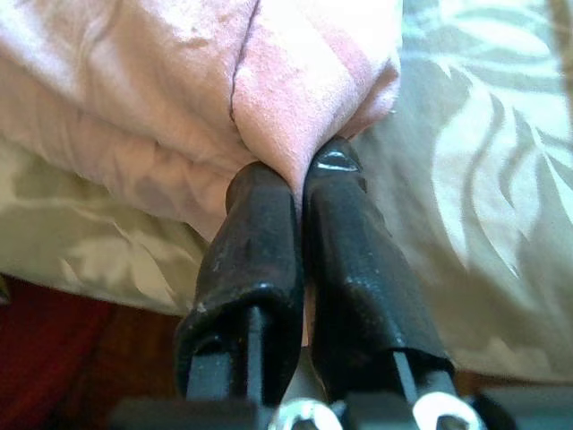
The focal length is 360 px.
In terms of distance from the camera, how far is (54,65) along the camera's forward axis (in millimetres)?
134

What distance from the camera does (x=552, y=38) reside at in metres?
0.17

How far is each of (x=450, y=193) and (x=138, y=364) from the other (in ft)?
3.02

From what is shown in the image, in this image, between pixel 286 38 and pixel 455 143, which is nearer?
pixel 286 38

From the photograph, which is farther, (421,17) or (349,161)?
(421,17)

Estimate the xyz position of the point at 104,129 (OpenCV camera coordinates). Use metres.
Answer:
(-0.078, -0.035, 0.153)

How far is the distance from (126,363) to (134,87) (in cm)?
93.5

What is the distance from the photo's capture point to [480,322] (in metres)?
0.17

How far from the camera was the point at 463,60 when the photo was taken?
6.75 inches

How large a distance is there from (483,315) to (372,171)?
8.5 centimetres

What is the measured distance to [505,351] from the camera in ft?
0.58

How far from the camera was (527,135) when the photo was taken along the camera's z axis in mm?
159

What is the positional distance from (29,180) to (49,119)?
0.145ft

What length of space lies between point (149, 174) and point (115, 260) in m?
0.06

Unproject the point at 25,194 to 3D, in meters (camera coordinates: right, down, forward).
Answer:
(-0.140, -0.009, 0.191)

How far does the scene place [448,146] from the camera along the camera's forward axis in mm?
164

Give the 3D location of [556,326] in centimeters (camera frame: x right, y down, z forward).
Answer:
(12.2, 5.2, 15.8)

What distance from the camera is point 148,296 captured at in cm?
19.3

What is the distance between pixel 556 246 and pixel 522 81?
0.253 feet

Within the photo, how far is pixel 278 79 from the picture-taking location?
0.261ft

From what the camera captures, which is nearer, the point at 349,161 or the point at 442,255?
the point at 349,161
